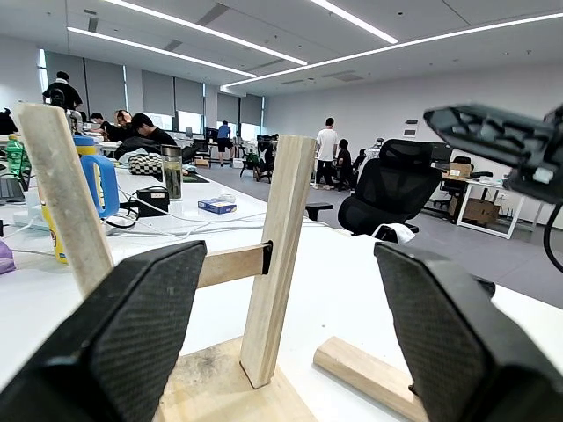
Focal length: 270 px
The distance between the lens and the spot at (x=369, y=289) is 46.6 cm.
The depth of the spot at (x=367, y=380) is 25.7 cm.
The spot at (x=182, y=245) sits 8.3 cm from the camera.
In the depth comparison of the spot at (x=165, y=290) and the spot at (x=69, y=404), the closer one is the spot at (x=69, y=404).
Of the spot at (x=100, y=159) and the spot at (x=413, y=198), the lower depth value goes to the spot at (x=100, y=159).
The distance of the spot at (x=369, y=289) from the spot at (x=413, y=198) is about 116.2 cm.
